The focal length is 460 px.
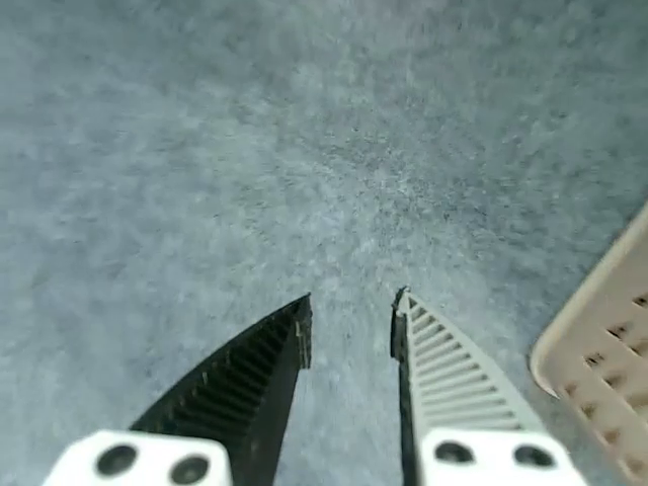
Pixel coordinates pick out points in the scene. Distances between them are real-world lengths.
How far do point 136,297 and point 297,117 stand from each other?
114 millimetres

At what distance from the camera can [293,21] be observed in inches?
7.58

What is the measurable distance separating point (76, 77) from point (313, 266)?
133 millimetres

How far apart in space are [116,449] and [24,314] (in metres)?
0.19

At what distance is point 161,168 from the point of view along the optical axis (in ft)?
0.68

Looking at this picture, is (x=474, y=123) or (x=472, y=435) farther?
(x=474, y=123)

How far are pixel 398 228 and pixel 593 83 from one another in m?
0.10

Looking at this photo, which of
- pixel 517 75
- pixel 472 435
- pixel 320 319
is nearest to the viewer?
pixel 472 435

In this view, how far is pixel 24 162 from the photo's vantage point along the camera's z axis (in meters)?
0.21

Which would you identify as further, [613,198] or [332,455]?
[332,455]

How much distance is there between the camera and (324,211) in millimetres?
208

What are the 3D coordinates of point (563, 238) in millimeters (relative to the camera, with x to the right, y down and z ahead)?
(107, -2, 206)

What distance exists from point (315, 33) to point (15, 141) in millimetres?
143

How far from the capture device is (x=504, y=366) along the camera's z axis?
22.0 cm

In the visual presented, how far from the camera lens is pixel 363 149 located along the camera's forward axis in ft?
0.66

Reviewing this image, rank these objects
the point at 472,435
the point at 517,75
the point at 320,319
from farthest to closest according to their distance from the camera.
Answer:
the point at 320,319 → the point at 517,75 → the point at 472,435

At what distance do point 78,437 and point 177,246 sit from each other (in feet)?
0.39

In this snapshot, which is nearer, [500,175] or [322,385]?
[500,175]

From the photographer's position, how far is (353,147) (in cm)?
20.1

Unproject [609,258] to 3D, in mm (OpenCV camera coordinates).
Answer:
(127, 7, 205)

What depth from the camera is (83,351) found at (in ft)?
0.75

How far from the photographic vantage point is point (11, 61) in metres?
0.20

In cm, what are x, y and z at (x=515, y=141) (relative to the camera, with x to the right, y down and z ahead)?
(8.3, -4.4, 19.8)
